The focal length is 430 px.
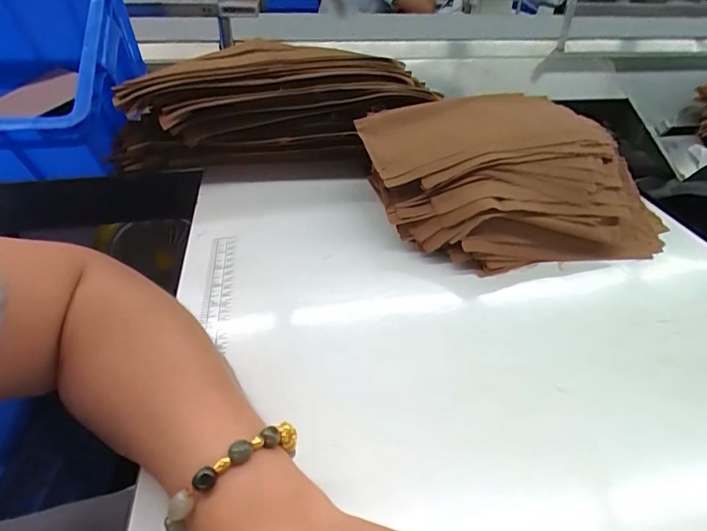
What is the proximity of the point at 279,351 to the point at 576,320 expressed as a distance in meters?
0.323

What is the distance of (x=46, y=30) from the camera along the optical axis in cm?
65.7

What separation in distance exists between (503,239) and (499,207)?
0.100 feet

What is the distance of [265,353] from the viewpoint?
0.520 meters

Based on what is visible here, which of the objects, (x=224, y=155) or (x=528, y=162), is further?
(x=224, y=155)

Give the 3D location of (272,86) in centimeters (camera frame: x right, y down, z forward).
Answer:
(-9.1, -20.0, 48.7)

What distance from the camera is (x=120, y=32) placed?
24.35 inches

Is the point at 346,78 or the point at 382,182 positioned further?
the point at 346,78

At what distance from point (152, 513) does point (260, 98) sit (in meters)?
0.413

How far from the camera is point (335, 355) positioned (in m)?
0.504

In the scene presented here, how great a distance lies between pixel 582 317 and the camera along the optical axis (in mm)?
422

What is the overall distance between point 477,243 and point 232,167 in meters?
0.325

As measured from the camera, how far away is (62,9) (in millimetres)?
625

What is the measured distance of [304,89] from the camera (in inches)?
19.81

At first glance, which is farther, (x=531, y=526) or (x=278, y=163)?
(x=278, y=163)

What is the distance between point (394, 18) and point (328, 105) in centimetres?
77.5

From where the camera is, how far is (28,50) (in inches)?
27.13

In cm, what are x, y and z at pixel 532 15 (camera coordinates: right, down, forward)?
(71.7, -100.6, 174.5)

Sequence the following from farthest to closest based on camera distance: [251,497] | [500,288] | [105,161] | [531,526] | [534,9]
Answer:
1. [534,9]
2. [105,161]
3. [531,526]
4. [500,288]
5. [251,497]

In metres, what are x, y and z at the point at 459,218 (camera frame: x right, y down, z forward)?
(0.098, -0.044, 0.403)

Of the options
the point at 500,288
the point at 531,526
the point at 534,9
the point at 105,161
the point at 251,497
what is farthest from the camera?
the point at 534,9

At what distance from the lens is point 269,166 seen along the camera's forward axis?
0.559 m

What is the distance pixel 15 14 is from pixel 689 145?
3.927 ft
